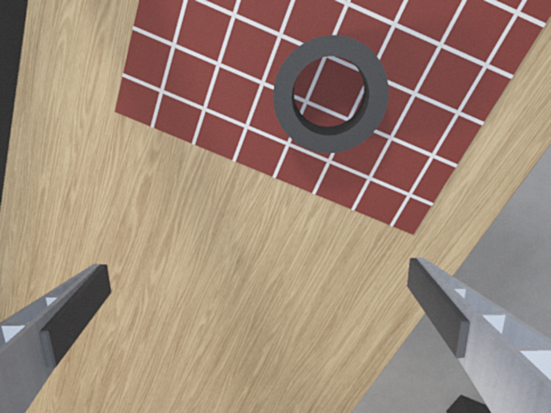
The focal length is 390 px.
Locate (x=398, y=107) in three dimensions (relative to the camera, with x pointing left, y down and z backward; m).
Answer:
(-0.135, -0.108, -0.426)

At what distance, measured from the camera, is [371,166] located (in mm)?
455

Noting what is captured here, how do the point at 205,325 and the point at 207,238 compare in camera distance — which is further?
the point at 205,325

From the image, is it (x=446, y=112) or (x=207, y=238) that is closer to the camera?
(x=446, y=112)

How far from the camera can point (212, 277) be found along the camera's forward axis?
540 mm

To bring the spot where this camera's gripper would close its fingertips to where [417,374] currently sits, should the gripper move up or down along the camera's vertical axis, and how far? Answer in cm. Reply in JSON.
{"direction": "down", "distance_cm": 70.6}

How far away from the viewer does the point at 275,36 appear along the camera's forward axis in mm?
411

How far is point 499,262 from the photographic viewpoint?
1.445 meters

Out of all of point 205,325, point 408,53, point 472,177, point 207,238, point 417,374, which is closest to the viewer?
point 408,53

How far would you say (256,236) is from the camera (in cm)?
50.8

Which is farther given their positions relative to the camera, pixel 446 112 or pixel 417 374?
pixel 417 374

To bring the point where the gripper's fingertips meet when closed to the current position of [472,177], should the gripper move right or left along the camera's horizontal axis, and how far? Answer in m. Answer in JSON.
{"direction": "right", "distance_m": 0.234}

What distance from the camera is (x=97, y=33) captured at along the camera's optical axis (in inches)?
16.90

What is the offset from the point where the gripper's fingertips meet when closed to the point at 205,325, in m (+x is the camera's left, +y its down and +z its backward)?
(0.098, 0.151, -0.431)

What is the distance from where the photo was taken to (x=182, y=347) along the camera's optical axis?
595mm

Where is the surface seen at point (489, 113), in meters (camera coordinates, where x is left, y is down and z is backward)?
(-0.231, -0.101, -0.419)

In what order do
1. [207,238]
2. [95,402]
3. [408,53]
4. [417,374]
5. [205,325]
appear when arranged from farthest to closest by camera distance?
[417,374], [95,402], [205,325], [207,238], [408,53]

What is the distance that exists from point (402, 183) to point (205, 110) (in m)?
0.246

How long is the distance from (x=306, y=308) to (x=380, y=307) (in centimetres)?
10.1

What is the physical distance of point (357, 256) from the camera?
0.505 metres

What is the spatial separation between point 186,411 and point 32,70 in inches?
21.86

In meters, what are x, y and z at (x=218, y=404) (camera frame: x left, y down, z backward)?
(0.094, 0.324, -0.635)

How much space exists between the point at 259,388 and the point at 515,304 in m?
1.311

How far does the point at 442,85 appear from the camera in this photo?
1.356 ft

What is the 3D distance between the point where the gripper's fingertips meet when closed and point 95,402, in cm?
67.3

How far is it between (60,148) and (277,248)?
30.2cm

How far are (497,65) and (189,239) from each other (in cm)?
41.0
